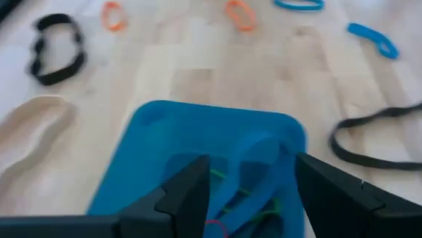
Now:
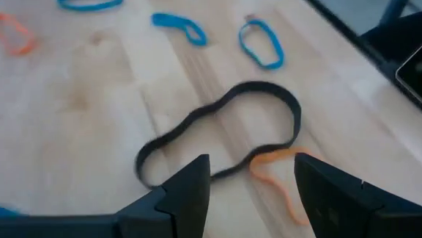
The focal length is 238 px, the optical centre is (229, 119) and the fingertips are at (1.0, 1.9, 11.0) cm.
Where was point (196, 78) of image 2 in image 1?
[383, 84]
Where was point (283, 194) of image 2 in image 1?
out of view
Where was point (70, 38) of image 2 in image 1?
[280, 27]
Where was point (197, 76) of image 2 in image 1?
[384, 82]
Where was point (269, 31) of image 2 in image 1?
out of view
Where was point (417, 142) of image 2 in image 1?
out of view
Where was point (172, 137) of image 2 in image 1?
[359, 123]
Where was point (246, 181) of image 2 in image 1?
out of view
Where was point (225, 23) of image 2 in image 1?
[416, 45]
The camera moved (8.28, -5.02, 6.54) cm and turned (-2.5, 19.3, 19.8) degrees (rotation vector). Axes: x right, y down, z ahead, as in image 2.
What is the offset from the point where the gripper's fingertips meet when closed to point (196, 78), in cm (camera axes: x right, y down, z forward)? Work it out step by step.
Same point in image 1: (383, 84)
Lens distortion: small
With the camera's turn undone = (383, 84) rotated by (2.5, -19.3, -19.8) degrees = (270, 47)
Shift in x = 270 - 196 = 74 px
Pixels from centre = 270 - 229 = 41 px
Depth = (focal length · move right - pixels from centre · move ahead) / shift = (238 · 8.28 - 41 · 6.54) / 74 = (1970.64 - 268.14) / 74 = 1702.5 / 74 = 23.0 cm
Right of the camera = (x - centre x) · depth / focal length = (196 - 229) · 23.0 / 238 = -3.2 cm
Down from the camera = (y - centre y) · depth / focal length = (78 - 119) · 23.0 / 238 = -4.0 cm
Offset = (right, down, depth) - fingertips = (-3.2, -4.0, 23.0) - (1.0, 1.9, 11.0) = (-4.2, -5.9, 12.0) cm
Would closing now pinch that exact spot? no
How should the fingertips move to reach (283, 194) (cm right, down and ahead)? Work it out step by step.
Same point in image 1: out of view, so can't triangulate
Depth by eye ≈ 17.4 cm
Right of the camera = (x - centre x) · depth / focal length = (283 - 229) · 17.4 / 238 = 3.9 cm
Down from the camera = (y - centre y) · depth / focal length = (194 - 119) · 17.4 / 238 = 5.5 cm
Offset = (right, down, depth) - fingertips = (3.9, 5.5, 17.4) - (1.0, 1.9, 11.0) = (2.9, 3.6, 6.4) cm
Would closing now pinch that exact spot? no
